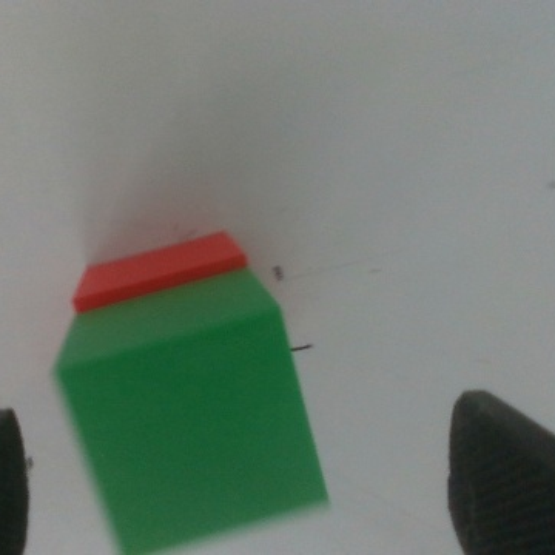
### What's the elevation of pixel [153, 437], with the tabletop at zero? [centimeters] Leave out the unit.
9.7

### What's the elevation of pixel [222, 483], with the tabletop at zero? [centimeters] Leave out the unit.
9.7

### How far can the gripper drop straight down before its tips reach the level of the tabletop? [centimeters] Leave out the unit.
12.5

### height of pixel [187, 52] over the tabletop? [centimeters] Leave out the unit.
0.0

